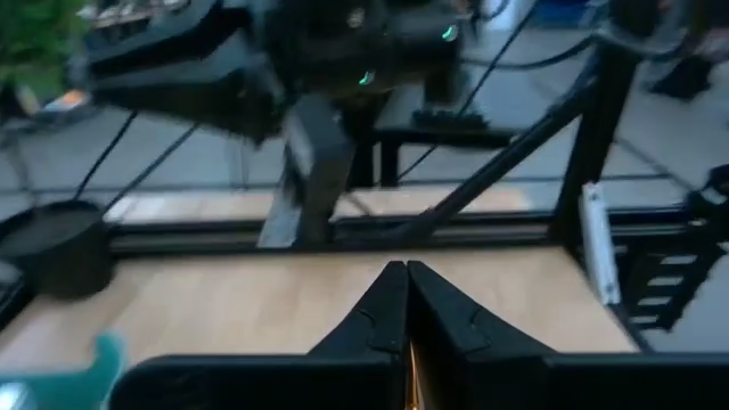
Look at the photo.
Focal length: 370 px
Give me the depth of the spot at x=392, y=328.
=> 6.6 cm
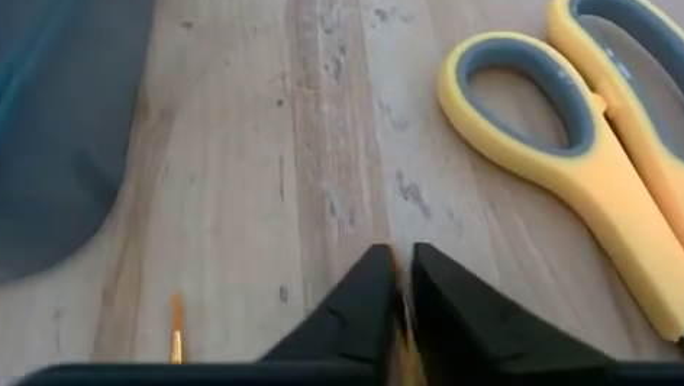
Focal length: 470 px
Give me the depth of the spot at x=555, y=105.
=> 11.8 cm
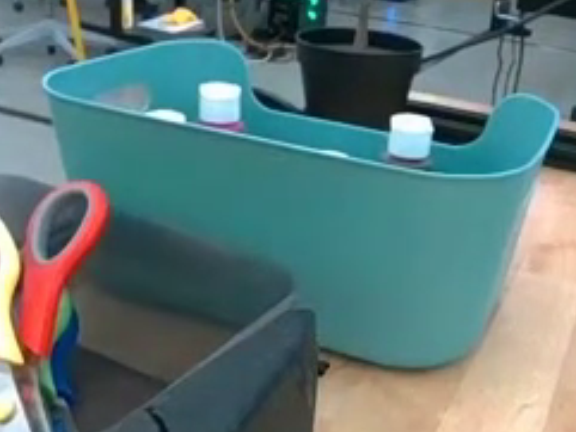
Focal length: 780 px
Give me the depth of the spot at x=374, y=316.
=> 38.5 cm
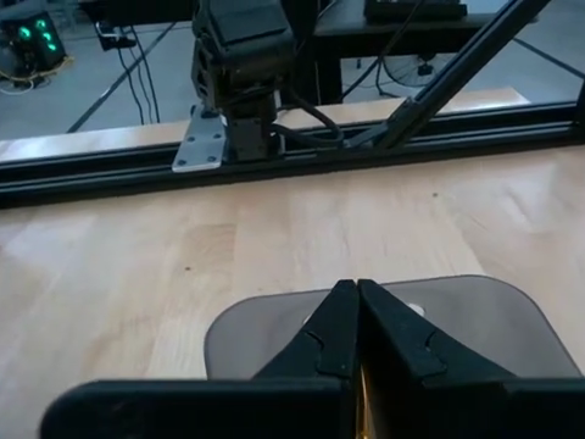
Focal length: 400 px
Give me the depth of the spot at x=566, y=238.
=> 29.6 cm
